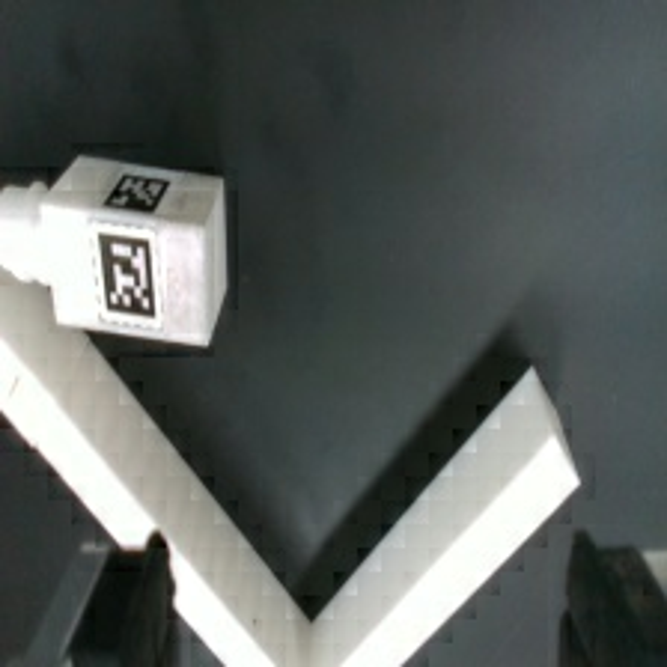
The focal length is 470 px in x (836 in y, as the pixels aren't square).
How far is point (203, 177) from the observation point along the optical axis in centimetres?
20.1

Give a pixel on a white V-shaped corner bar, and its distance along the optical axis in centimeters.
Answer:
[418, 507], 23.8 centimeters

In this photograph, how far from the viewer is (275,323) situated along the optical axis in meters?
0.220

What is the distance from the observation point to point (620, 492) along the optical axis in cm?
23.9

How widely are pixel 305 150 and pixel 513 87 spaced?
0.085 m

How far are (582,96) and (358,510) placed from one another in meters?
0.149

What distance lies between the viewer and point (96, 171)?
19.6 cm

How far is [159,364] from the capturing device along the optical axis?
0.229 metres

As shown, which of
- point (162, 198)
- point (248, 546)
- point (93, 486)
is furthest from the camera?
point (248, 546)

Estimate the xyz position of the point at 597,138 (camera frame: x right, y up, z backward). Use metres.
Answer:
(0.104, 0.043, -0.191)

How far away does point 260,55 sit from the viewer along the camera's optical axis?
7.37 inches

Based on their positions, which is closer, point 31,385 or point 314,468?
point 31,385

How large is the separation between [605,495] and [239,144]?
204 millimetres

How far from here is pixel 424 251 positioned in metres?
0.208

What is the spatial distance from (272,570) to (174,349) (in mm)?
89

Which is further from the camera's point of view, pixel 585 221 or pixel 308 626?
pixel 308 626

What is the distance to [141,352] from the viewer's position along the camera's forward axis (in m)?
0.227

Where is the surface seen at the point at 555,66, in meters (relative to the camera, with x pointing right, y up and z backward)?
(0.084, 0.057, -0.184)
